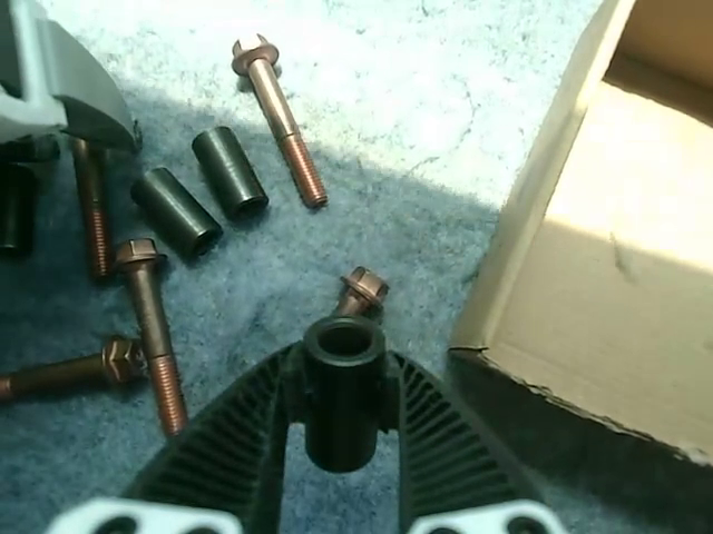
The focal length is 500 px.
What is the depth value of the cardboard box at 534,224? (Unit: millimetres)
153 millimetres

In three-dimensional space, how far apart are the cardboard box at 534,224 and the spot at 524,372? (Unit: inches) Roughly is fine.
3 inches

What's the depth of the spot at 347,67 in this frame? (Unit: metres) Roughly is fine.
0.22 metres

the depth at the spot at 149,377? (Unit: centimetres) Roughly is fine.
19 centimetres

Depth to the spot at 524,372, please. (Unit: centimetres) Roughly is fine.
19 centimetres

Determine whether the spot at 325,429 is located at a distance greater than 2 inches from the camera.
yes

